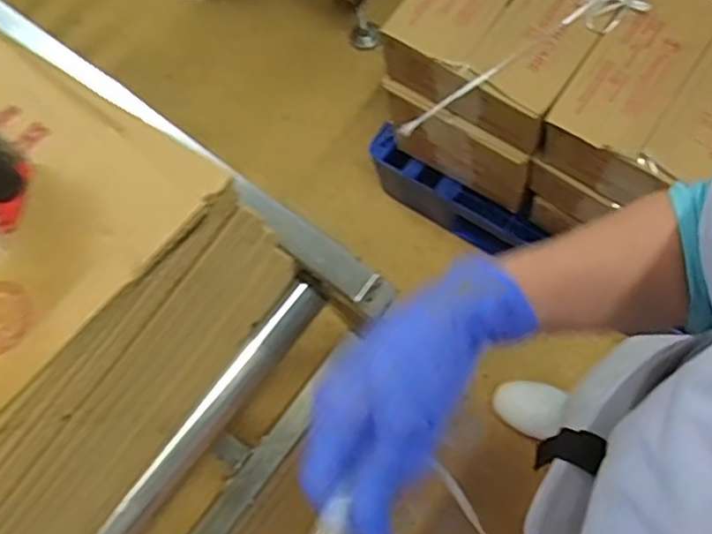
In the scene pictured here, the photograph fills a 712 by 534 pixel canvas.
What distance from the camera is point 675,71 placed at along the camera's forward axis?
0.796 m

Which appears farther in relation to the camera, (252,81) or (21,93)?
(252,81)

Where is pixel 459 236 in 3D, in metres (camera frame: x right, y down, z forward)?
(0.219, -0.066, 1.367)

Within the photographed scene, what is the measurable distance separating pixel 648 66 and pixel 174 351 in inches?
26.45

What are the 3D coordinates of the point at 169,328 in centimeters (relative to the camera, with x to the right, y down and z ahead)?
(-11.4, 3.8, 46.2)

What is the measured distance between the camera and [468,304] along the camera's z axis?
32.7cm

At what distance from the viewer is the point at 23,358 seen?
38.3 cm

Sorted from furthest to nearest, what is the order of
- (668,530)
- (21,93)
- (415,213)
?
(415,213) > (21,93) > (668,530)

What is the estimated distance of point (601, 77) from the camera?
2.677 ft

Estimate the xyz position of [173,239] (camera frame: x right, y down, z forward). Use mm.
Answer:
(-96, -17, 392)

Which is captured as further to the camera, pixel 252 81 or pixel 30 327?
pixel 252 81

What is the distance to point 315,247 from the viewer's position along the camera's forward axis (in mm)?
540

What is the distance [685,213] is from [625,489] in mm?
156

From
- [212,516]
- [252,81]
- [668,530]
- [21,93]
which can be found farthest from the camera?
[252,81]

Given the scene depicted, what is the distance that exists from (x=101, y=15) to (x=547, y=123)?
1.214 m

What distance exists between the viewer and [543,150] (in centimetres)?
90.0

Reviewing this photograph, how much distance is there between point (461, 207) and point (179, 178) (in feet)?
2.779

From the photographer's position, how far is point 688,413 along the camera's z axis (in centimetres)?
24.6

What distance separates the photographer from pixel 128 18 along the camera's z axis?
160.7 centimetres

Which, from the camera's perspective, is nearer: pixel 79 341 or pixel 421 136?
pixel 79 341

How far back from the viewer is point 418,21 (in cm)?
87.3

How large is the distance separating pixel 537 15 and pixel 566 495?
2.216 ft

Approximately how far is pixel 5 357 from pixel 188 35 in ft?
4.255
